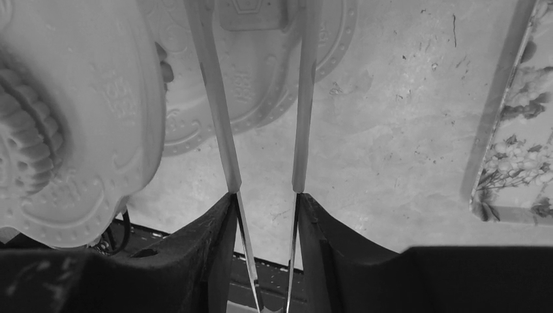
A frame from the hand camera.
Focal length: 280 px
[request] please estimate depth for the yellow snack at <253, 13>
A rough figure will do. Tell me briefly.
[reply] About 0.14 metres.
